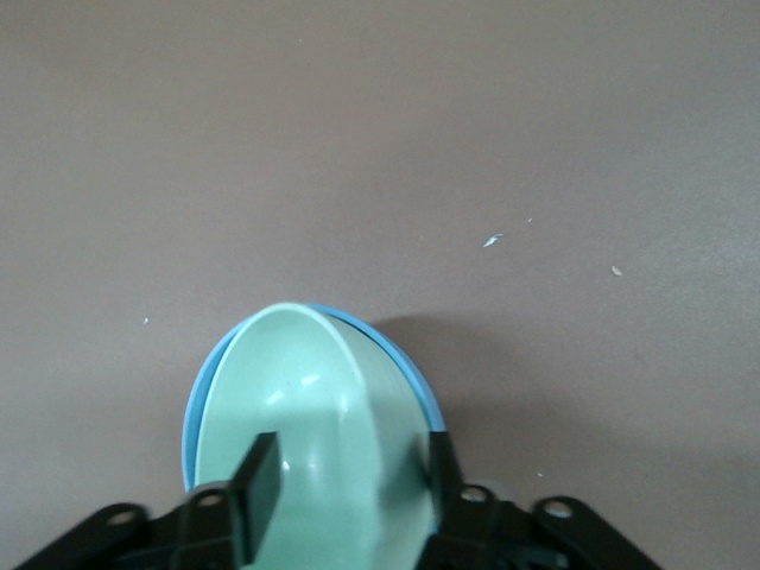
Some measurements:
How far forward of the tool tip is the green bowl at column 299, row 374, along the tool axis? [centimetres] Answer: Roughly 3.4 centimetres ahead of the tips.
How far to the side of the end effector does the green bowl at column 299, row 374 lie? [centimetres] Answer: 2.4 centimetres to the left, approximately.
